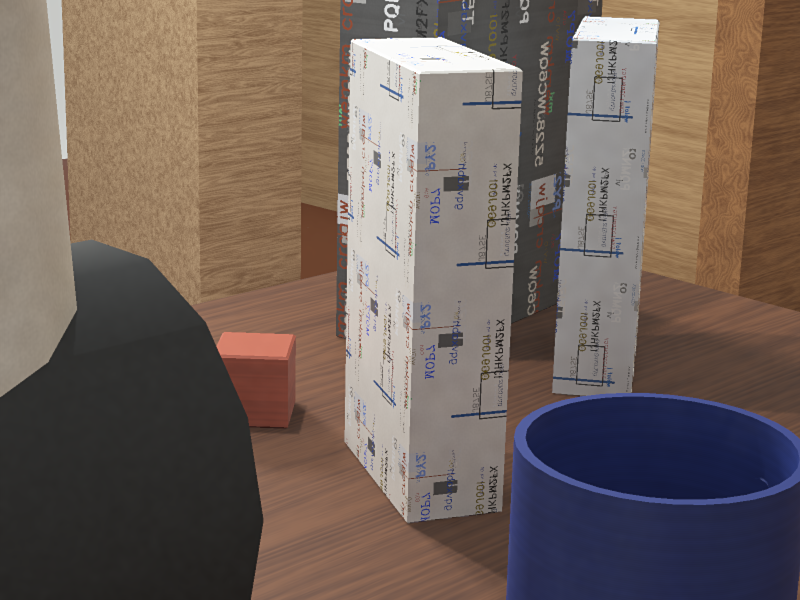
Q1. Camera-to-box at (604, 204) range in centimetres? Answer in JSON.
A1. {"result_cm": 71.5}

Q2. Which lies at a shorter distance from the camera: the block at (262, 375) or the spot at (781, 295)? Answer in JSON.
A2. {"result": "block at (262, 375)"}

Q3. The spot at (362, 434) and the spot at (15, 460): which is further from the camera? Answer in JSON.
A3. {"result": "spot at (362, 434)"}

Q4. Check: the spot at (520, 189) nearer than 110cm to camera? Answer in JSON.
A4. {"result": true}

Q5. Is it more than 35cm from the camera to the spot at (746, 321)? Answer in JSON.
A5. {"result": true}

Q6. Compute the norm of the vector from the block at (262, 375) to the box at (604, 204). Give it in centimetres. Answer in JSON.
A6. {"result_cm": 17.3}

